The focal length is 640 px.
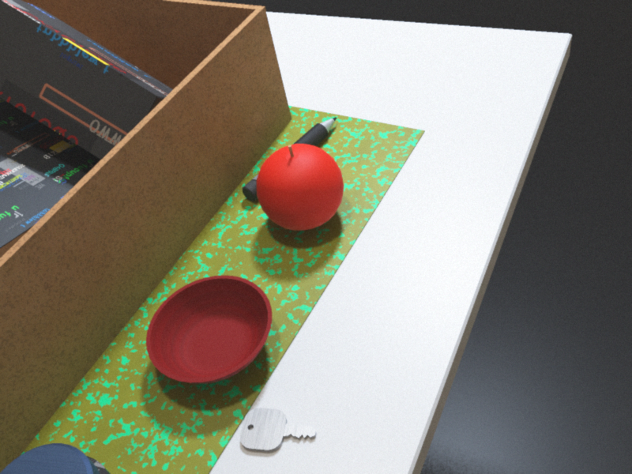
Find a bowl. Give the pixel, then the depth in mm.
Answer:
(209,329), 466 mm

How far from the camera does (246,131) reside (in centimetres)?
57.1

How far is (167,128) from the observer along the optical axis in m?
0.48

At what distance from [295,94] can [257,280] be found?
25.1 cm

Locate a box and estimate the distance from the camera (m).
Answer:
[71, 80], 0.495 m

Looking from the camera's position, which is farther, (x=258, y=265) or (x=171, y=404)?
(x=258, y=265)

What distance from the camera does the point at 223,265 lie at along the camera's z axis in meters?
0.51

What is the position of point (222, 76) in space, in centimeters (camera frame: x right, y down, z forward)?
(-7.6, -13.1, 52.1)

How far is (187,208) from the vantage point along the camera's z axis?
0.52 metres

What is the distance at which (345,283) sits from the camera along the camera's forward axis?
482 millimetres

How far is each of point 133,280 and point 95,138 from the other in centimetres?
11.7

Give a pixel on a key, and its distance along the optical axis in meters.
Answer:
[270, 430], 0.405 meters

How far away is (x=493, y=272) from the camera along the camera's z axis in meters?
1.24

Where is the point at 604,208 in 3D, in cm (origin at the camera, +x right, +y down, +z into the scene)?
(59.3, -5.9, 130.9)

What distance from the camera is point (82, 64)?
0.49 meters

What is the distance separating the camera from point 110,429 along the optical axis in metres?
0.43

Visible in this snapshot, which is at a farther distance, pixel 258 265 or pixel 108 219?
pixel 258 265

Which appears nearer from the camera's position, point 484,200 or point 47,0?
point 484,200

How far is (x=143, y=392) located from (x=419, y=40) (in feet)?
1.55

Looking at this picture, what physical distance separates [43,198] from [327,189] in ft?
0.72
